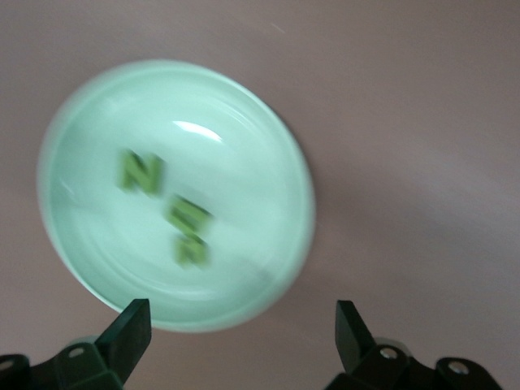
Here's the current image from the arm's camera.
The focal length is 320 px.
in gripper frame, up/down to the green plate at (x=175, y=186)? (in cm)
Answer:
up 6.4cm
Determine if the end effector, advanced 17cm along its pointing direction, would still be short of the green plate at (x=175, y=186).
Answer:
no
What's the sideways correction so the jaws line up with the green plate at (x=175, y=186)? (in cm)
Answer:
left 5.7cm
